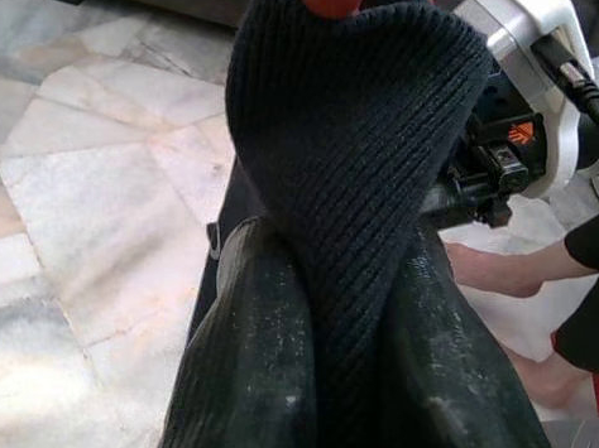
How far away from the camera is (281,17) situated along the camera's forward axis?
67 millimetres

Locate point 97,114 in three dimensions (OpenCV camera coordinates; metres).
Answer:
(-0.509, -0.278, 1.273)

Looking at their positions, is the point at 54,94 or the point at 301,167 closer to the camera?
the point at 301,167

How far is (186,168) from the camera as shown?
1211mm

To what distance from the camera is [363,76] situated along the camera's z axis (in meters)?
0.07

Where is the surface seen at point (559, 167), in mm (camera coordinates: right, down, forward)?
(115, -25, 228)

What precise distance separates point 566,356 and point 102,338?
839 millimetres

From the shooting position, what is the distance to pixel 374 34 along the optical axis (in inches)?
2.61

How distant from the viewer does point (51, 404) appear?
33.36 inches

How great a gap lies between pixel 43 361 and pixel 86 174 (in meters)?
0.44

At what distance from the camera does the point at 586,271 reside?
0.92m

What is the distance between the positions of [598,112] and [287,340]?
170 mm

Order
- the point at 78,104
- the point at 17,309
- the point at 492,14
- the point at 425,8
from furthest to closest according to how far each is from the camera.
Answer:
the point at 78,104 > the point at 17,309 > the point at 492,14 > the point at 425,8

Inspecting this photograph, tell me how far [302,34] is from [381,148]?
0.061ft

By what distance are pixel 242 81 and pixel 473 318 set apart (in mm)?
45

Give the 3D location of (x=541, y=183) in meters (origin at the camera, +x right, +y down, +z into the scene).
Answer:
(0.112, -0.019, 0.238)

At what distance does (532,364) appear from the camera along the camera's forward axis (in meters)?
1.07

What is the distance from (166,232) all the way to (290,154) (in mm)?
1055

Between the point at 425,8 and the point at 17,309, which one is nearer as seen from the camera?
the point at 425,8

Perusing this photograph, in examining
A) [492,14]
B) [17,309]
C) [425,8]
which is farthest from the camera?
[17,309]

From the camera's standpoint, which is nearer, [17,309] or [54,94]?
[17,309]

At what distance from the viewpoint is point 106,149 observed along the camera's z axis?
120.6 centimetres

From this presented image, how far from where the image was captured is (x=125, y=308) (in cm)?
97.1
